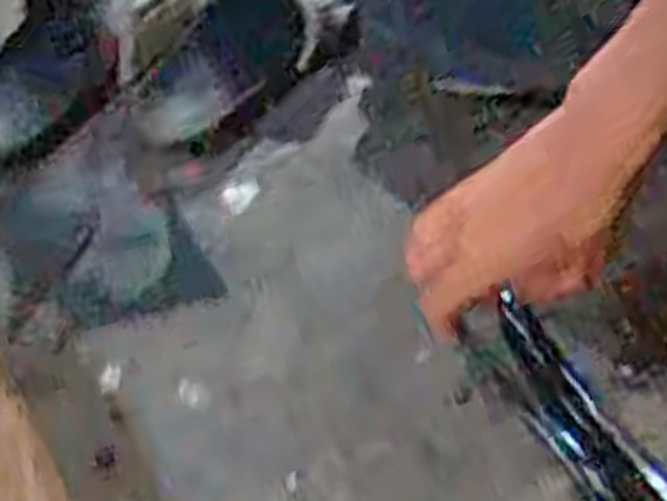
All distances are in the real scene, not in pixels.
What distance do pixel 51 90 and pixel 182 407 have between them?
0.822 feet

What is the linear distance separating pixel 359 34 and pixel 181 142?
0.516ft

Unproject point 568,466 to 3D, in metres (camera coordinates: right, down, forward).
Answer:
(0.151, 0.139, 0.789)

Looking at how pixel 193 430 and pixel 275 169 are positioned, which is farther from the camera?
pixel 275 169

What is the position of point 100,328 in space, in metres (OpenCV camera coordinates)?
(-0.156, 0.052, 0.809)

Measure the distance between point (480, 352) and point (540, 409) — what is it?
52 millimetres

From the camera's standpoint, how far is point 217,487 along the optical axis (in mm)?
776

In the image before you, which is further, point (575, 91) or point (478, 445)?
point (478, 445)

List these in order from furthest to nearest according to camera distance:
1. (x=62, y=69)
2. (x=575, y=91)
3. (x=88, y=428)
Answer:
1. (x=62, y=69)
2. (x=88, y=428)
3. (x=575, y=91)

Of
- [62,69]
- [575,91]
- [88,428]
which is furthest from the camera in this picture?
[62,69]

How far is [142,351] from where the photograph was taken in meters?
0.805

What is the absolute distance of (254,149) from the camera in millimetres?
890

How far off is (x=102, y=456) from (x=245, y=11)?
1.127 feet

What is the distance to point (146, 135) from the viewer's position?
0.870 m

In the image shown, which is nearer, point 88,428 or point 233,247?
point 88,428

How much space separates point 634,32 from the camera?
0.553 m

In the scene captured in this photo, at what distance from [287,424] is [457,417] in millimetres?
113

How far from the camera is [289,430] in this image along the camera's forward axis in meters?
0.796

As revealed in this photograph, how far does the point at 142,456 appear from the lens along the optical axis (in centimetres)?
76.8

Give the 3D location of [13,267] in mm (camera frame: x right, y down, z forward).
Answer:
(-217, 11, 820)

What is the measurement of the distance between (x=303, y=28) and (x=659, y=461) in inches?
15.51

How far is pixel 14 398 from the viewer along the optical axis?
75.0 cm

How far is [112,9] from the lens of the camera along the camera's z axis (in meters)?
0.880
